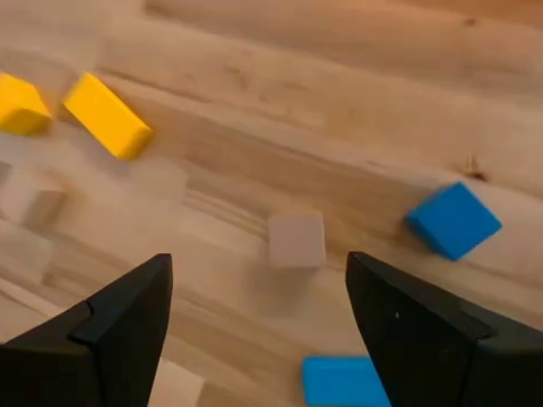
In a photo editor, should I drag the blue block at x=341, y=380 left or right to bring it horizontally closer to the blue cube at x=451, y=221?
A. right
B. left

A. right

Suppose this photo were printed on window glass so it reads correctly from indoors. Seen from indoors, is the plain tan block at x=295, y=226 to the left or right of the blue cube at x=451, y=221?
A. left
B. right

A. left

Does the left half of the photo contain more or less of the yellow block at x=117, y=128 than the right half?
A. less
B. more

B. more

Which would survive longer if the image were gradually cropped from the right: the blue block at x=341, y=380 or the yellow block at x=117, y=128?
A. the blue block
B. the yellow block

B. the yellow block

Would the plain tan block at x=295, y=226 have a smaller row number than the blue block at x=341, y=380 in an image array where row 0 is the top?
A. yes
B. no

A. yes

